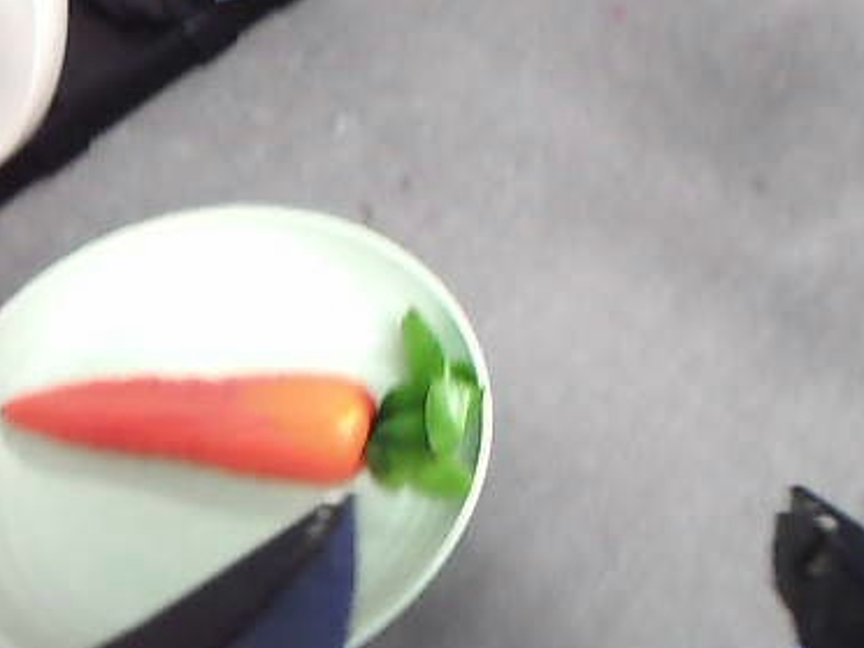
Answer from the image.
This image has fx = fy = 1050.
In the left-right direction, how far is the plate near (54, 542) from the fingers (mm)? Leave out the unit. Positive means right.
-188
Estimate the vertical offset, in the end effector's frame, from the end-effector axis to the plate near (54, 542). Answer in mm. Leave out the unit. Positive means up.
-142
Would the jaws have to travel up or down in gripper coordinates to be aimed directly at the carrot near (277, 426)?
down
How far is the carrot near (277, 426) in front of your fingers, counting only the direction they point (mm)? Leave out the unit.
238
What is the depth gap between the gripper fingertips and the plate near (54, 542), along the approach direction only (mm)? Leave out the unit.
218
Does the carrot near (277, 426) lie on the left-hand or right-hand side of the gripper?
left
